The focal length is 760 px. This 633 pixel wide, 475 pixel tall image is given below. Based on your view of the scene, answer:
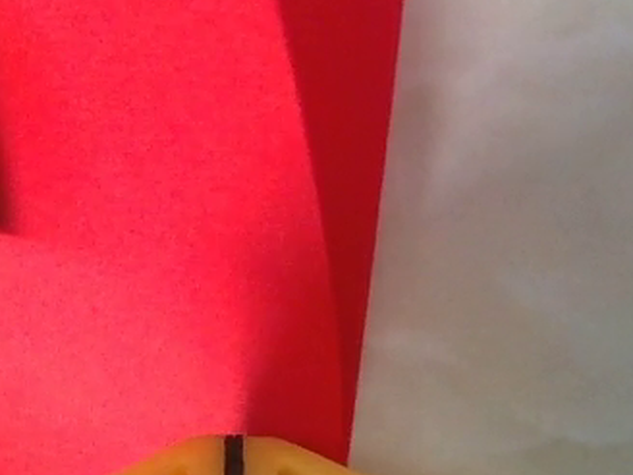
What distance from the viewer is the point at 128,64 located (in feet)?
0.283

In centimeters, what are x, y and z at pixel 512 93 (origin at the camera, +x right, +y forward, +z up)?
(1.8, 7.3, 1.4)

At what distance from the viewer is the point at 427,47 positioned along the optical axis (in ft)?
0.245

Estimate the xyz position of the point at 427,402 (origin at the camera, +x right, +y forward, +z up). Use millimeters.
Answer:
(12, 86, -18)

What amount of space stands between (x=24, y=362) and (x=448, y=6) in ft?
0.251

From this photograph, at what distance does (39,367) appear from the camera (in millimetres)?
107

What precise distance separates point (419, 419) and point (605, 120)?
0.124 feet

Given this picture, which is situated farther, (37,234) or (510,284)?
(37,234)

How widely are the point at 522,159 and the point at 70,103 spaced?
53 mm

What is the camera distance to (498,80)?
7.3 cm

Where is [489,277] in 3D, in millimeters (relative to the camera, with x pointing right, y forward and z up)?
(17, 79, -4)

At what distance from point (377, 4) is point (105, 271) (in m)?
0.049

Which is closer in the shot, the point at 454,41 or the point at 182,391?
the point at 454,41

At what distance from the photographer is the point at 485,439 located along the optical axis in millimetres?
85

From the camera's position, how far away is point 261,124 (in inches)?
3.23

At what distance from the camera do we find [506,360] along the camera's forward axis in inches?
3.19

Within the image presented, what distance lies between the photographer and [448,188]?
78 millimetres

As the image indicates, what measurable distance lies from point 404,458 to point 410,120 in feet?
0.127

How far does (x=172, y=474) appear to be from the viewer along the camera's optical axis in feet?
0.267

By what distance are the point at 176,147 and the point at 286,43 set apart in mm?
19

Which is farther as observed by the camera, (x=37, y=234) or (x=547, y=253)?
(x=37, y=234)
